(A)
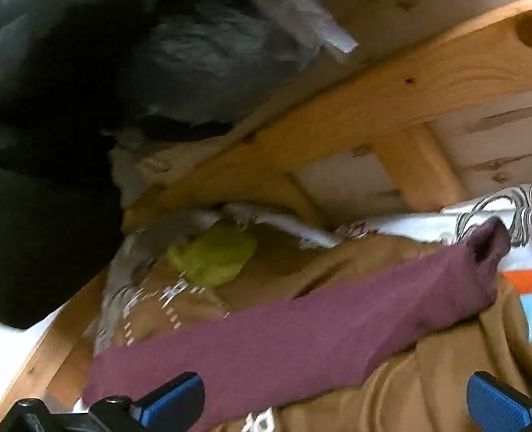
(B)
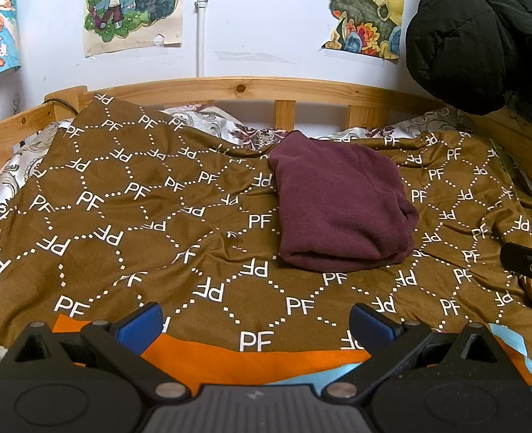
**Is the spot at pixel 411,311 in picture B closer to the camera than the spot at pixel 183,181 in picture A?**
yes

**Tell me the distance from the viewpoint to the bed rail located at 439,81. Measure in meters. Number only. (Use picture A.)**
0.251

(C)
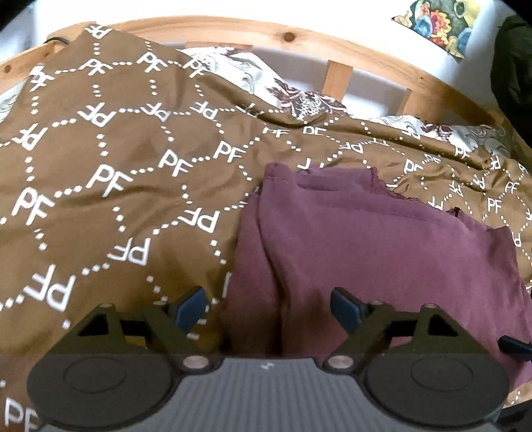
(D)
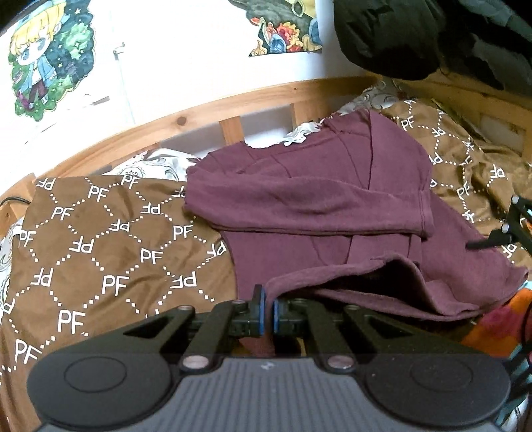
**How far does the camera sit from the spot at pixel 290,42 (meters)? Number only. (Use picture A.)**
0.227

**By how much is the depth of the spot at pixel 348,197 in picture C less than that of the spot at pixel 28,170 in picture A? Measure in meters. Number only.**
0.089

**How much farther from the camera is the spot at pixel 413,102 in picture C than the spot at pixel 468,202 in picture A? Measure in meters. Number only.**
0.120

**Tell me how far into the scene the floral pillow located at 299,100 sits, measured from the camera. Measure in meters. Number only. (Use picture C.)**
0.376

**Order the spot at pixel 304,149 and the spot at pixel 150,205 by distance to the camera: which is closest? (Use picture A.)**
spot at pixel 304,149

